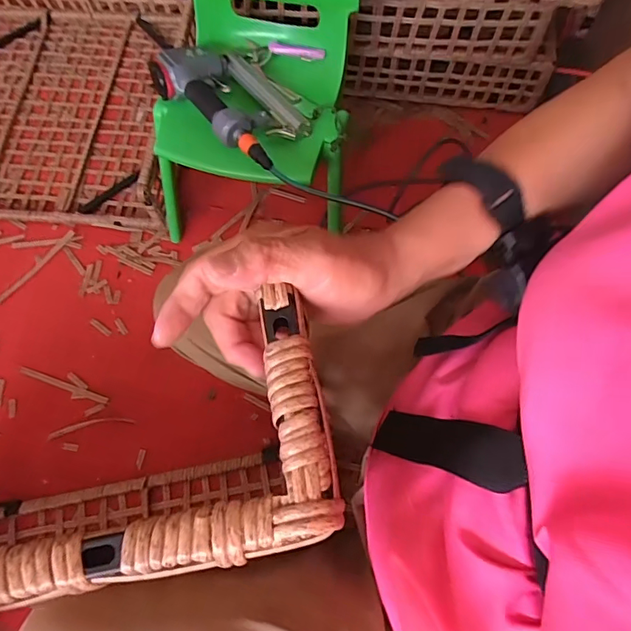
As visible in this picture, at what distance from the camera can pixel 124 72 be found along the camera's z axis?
1165 mm

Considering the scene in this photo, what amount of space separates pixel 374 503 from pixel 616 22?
1131 mm

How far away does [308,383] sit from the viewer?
0.222m

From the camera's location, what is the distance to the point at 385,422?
0.357 meters

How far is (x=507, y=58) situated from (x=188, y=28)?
27.36 inches

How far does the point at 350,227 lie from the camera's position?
0.951 metres

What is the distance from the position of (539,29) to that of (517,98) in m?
0.181

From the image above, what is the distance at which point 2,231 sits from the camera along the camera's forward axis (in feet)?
3.255

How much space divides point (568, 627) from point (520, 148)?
0.856 ft

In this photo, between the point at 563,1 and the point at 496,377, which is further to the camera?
the point at 563,1

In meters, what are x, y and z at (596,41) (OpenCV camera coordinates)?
(0.609, -0.593, 1.007)

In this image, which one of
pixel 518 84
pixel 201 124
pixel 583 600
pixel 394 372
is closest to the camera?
pixel 583 600

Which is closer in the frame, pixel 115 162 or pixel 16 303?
pixel 16 303

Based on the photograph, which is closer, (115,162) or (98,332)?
(98,332)

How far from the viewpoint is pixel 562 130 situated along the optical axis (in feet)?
0.980

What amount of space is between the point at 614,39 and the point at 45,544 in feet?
4.317

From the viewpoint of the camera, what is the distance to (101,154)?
106.8cm

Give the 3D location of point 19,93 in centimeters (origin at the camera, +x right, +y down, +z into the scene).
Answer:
(-71.5, -53.6, 112.4)

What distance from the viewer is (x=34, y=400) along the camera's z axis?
0.866 meters

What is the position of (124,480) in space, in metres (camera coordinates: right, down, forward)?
(-0.334, 0.288, 0.812)

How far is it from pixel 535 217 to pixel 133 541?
28.7 cm

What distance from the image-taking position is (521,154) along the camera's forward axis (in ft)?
0.977

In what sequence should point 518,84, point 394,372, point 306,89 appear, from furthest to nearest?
point 518,84, point 306,89, point 394,372
